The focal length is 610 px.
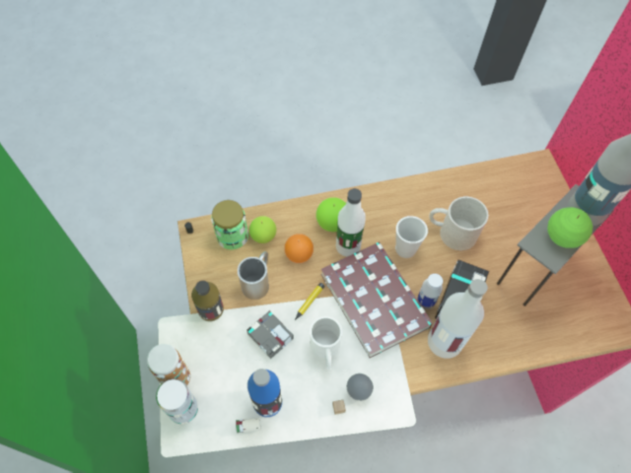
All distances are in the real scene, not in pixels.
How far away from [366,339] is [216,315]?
33.8 cm

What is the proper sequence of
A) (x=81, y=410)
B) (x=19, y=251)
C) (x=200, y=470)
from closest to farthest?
(x=19, y=251), (x=81, y=410), (x=200, y=470)

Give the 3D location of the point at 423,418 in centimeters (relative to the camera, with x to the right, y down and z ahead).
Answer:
(34.0, 57.6, 194.3)

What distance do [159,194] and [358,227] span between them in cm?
122.6

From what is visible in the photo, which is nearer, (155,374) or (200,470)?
(155,374)

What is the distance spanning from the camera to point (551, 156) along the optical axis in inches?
63.19

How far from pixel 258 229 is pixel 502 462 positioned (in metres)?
1.096

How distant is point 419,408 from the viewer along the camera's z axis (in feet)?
6.423

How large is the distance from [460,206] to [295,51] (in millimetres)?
1514

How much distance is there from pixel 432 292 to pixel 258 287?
1.239 ft

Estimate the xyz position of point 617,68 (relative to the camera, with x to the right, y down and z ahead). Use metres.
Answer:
(0.620, -0.346, 1.289)

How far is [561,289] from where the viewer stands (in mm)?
1426

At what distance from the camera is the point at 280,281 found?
142.6 cm

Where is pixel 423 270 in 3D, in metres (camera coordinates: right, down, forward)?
(0.253, 0.080, 1.444)

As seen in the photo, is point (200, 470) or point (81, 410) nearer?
point (81, 410)

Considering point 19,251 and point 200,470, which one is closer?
point 19,251

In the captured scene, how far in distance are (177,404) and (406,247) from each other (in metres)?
0.610

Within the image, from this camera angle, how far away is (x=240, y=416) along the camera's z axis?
1275 millimetres

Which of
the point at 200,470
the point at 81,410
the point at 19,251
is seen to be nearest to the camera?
the point at 19,251

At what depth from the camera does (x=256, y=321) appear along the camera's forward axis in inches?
53.00

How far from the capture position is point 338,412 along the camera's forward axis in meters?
1.266

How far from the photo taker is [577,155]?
149.5 cm

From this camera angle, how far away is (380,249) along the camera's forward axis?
4.711ft
